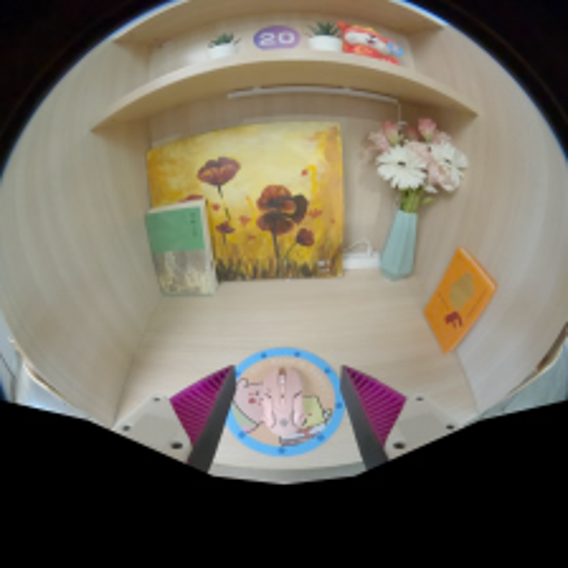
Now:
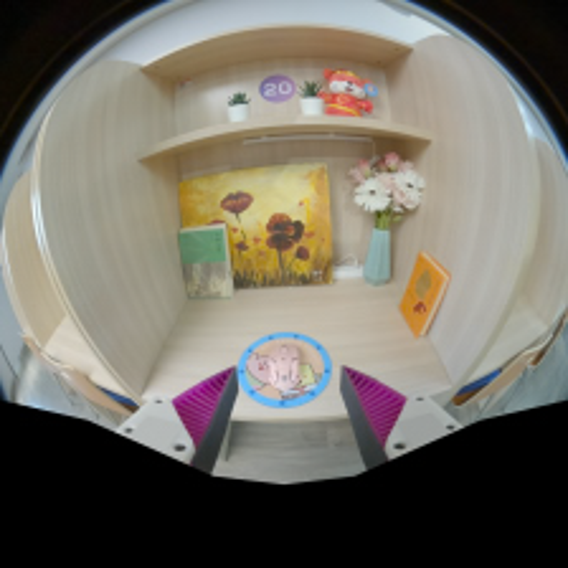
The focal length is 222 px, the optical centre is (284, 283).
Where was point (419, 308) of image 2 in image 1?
[453, 319]
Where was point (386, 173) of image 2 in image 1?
[418, 143]
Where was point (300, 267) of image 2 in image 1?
[301, 255]
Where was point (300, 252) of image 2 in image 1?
[302, 236]
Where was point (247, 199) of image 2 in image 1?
[232, 166]
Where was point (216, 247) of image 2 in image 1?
[192, 231]
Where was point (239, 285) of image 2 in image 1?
[223, 277]
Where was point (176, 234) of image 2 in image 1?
[143, 216]
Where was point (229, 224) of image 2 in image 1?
[209, 200]
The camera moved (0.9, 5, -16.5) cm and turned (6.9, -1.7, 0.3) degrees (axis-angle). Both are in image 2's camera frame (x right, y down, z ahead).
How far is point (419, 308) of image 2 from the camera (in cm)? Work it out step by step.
Match in image 1: (453, 319)
Lens distortion: too large to triangulate
Depth ≈ 49.3 cm
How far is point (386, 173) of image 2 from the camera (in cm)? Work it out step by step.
Match in image 1: (418, 143)
Lens distortion: too large to triangulate
Depth ≈ 52.2 cm
